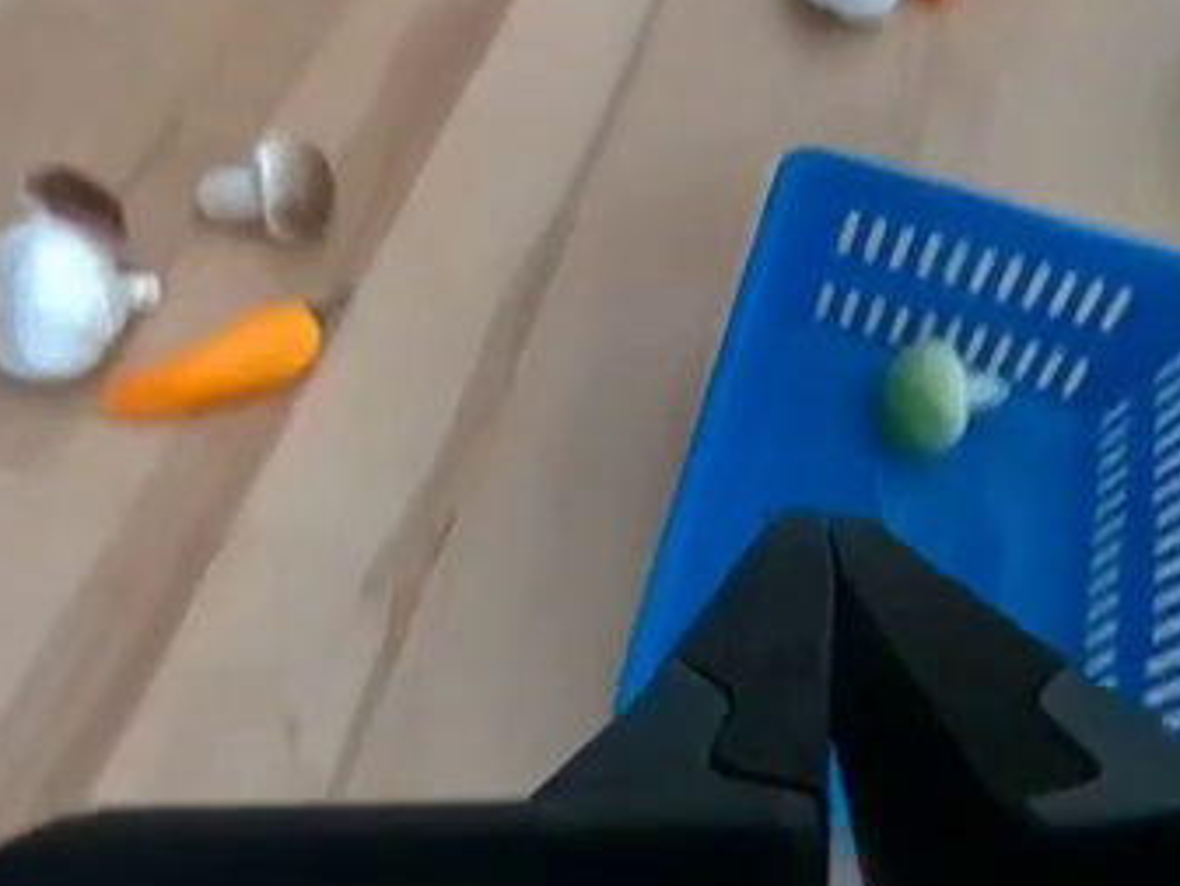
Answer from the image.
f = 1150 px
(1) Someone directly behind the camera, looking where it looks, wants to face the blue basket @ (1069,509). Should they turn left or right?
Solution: Right
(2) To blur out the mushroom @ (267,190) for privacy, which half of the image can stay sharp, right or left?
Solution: Right
